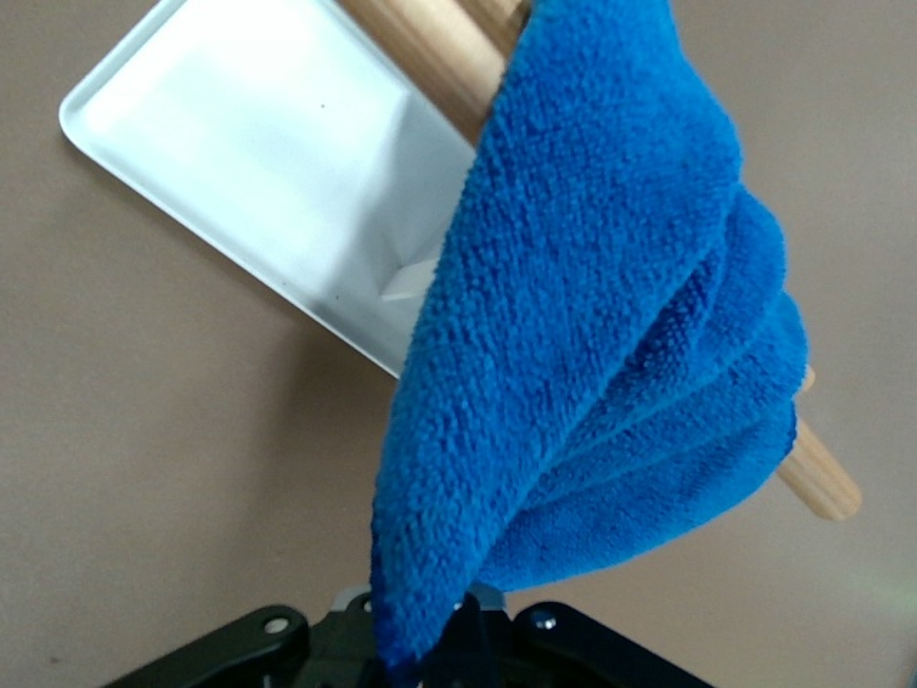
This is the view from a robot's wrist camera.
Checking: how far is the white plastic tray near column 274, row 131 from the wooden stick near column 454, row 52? approx. 13.5 cm
